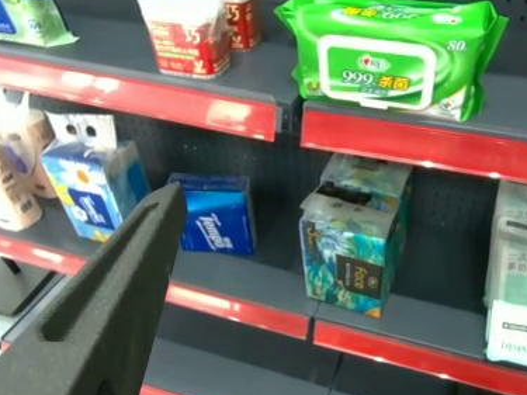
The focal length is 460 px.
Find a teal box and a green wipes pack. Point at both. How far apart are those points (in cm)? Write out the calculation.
Teal box: pixel (359, 238), depth ≈ 63.8 cm
Green wipes pack: pixel (391, 52), depth ≈ 42.4 cm
Difference across the image ≈ 17.9 cm
Depth difference = 63.8 - 42.4 = 21.4 cm
Straight-line distance = √(difference across the image² + depth difference²) = √(17.9² + 21.4²) = 27.9 cm
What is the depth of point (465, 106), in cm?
46.0
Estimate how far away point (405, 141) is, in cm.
47.5
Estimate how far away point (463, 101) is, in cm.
45.3
